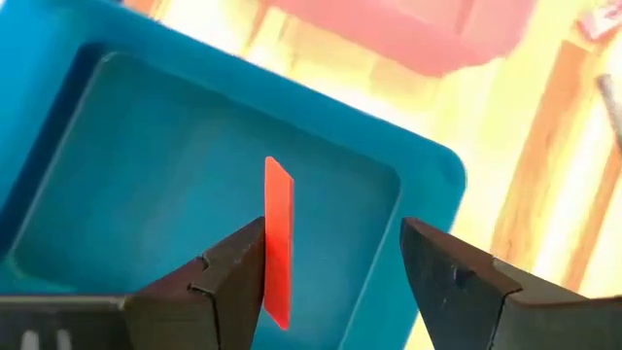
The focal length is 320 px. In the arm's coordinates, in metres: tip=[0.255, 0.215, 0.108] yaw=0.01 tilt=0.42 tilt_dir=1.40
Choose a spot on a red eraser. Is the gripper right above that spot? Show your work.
Red eraser: at (279, 238)
Spot straight below the gripper: (315, 213)
Offset right in the picture ≈ -0.021 m
Offset up in the picture ≈ 0.000 m
Picture right, in the arm's axes = (cos(yaw), sin(yaw)) = (cos(0.01), sin(0.01)) = (1.000, 0.010)
Picture up, in the arm's axes = (-sin(yaw), cos(yaw)) = (-0.010, 1.000)
Move = offset right × picture right + offset up × picture up = -0.021 × (1.000, 0.010) + 0.000 × (-0.010, 1.000) = (-0.021, 0.000) m
Target = tip + move = (0.255, 0.215) + (-0.021, 0.000) = (0.234, 0.215) m
Distance to move = √((-0.021)² + 0.000²) = 0.021 m
Lined up (within 0.02 m)? 0.021 ≥ 0.02, so no
